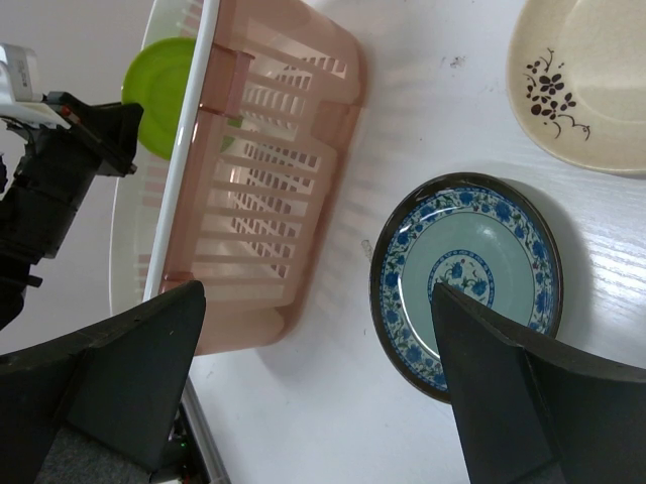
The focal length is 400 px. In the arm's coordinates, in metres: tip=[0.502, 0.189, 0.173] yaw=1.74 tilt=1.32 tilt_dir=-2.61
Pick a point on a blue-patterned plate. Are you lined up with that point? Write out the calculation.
Blue-patterned plate: at (465, 231)
Going straight down, the gripper lands at: (522, 310)
Offset right in the image ≈ -0.032 m
Offset up in the image ≈ 0.055 m
Image right, in the arm's axes = (cos(yaw), sin(yaw)) = (cos(1.74), sin(1.74)) = (-0.168, 0.986)
Image up, in the arm's axes = (-sin(yaw), cos(yaw)) = (-0.986, -0.168)
Move = offset right × image right + offset up × image up = -0.032 × (-0.168, 0.986) + 0.055 × (-0.986, -0.168) = (-0.049, -0.041) m
New position = tip + move = (0.502, 0.189) + (-0.049, -0.041) = (0.453, 0.148) m
Length of the move = √((-0.049)² + (-0.041)²) = 0.064 m
Lined up (within 0.02 m)? 0.064 ≥ 0.02, so no
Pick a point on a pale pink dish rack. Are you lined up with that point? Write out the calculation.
Pale pink dish rack: at (234, 222)
Going straight down, the gripper lands at: (522, 310)
Offset right in the image ≈ -0.187 m
Offset up in the image ≈ 0.082 m
Image right, in the arm's axes = (cos(yaw), sin(yaw)) = (cos(1.74), sin(1.74)) = (-0.168, 0.986)
Image up, in the arm's axes = (-sin(yaw), cos(yaw)) = (-0.986, -0.168)
Move = offset right × image right + offset up × image up = -0.187 × (-0.168, 0.986) + 0.082 × (-0.986, -0.168) = (-0.049, -0.198) m
New position = tip + move = (0.502, 0.189) + (-0.049, -0.198) = (0.453, -0.009) m
Length of the move = √((-0.049)² + (-0.198)²) = 0.204 m
Lined up (within 0.02 m)? 0.204 ≥ 0.02, so no
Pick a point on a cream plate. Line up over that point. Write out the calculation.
Cream plate: at (577, 50)
Going straight down, the gripper lands at: (522, 310)
Offset right in the image ≈ 0.054 m
Offset up in the image ≈ 0.141 m
Image right, in the arm's axes = (cos(yaw), sin(yaw)) = (cos(1.74), sin(1.74)) = (-0.168, 0.986)
Image up, in the arm's axes = (-sin(yaw), cos(yaw)) = (-0.986, -0.168)
Move = offset right × image right + offset up × image up = 0.054 × (-0.168, 0.986) + 0.141 × (-0.986, -0.168) = (-0.148, 0.030) m
New position = tip + move = (0.502, 0.189) + (-0.148, 0.030) = (0.354, 0.219) m
Length of the move = √((-0.148)² + 0.030²) = 0.151 m
Lined up to begin with (within 0.02 m)? 0.151 ≥ 0.02, so no
